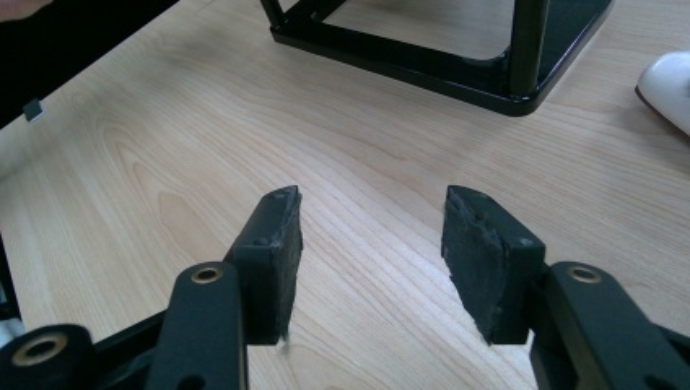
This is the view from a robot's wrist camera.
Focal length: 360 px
Who's closer to the camera, the spot at pixel (131,109) or the spot at pixel (26,72)? Answer: spot at pixel (131,109)
distance from the spot at pixel (615,127) to the spot at pixel (376,199) (mm)? Answer: 142
What's the distance from my viewpoint to the spot at pixel (106,34) (mm)? Answer: 516
If I'm looking through this camera, how far away is the spot at pixel (31,164) (mm)? Answer: 372
